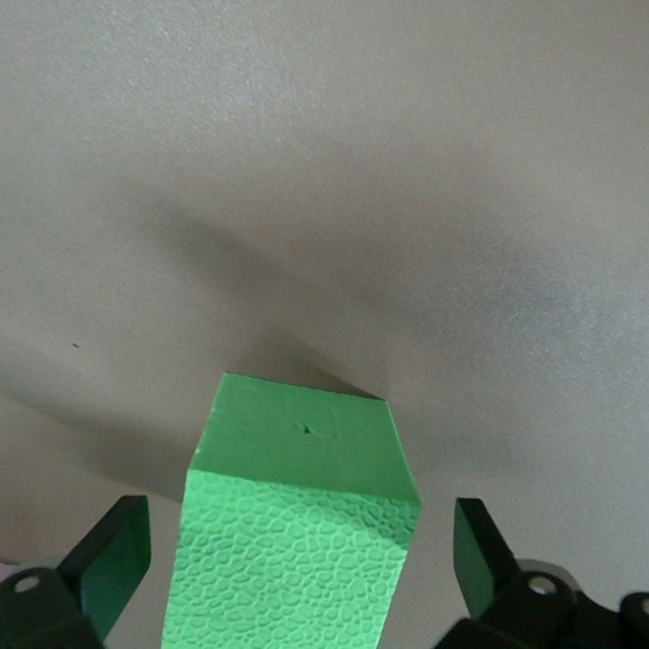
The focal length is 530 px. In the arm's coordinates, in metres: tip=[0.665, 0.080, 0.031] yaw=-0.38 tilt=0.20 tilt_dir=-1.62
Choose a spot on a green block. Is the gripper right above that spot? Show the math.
Green block: pixel (296, 527)
Going straight down, the gripper lands at: (301, 528)
Offset right in the picture ≈ -0.001 m
Offset up in the picture ≈ 0.018 m
Picture right, in the arm's axes = (cos(yaw), sin(yaw)) = (cos(-0.38), sin(-0.38)) = (0.929, -0.371)
Picture up, in the arm's axes = (-sin(yaw), cos(yaw)) = (0.371, 0.929)
Move = offset right × picture right + offset up × picture up = -0.001 × (0.929, -0.371) + 0.018 × (0.371, 0.929) = (0.006, 0.017) m
New position = tip + move = (0.665, 0.080) + (0.006, 0.017) = (0.671, 0.097) m
Distance to move = √(0.006² + 0.017²) = 0.018 m
Lined up (within 0.02 m)? 0.018 < 0.02, so yes
